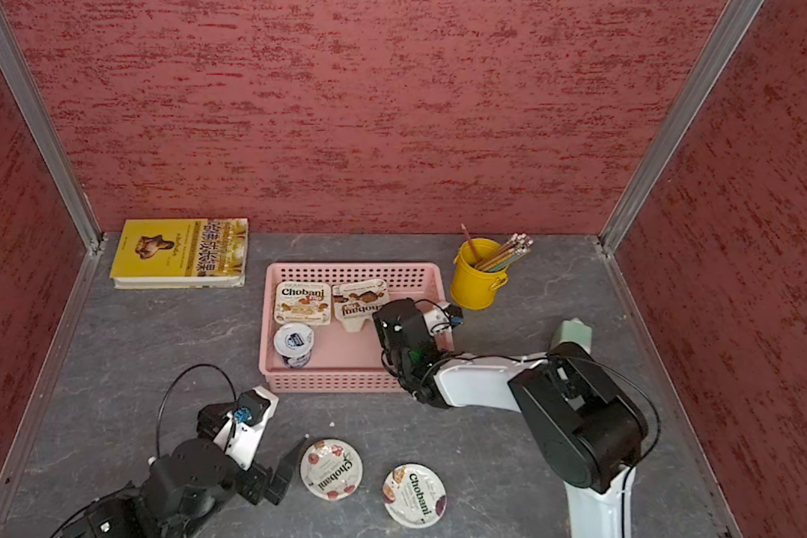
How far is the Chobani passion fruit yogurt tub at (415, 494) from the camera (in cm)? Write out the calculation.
Endpoints: (382, 494), (448, 494)
Real span ≈ 10.0 cm
Span in pixels = 448 - 382 = 66 px
Focal length ≈ 540 px
Distance from the camera = focal length · real span / span in pixels = 540 · 10.0 / 66 = 81.8 cm
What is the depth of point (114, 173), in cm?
114.0
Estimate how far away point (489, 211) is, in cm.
121.6
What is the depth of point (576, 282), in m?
1.163
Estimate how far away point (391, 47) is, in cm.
92.3
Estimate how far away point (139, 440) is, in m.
0.928
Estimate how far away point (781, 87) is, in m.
0.808
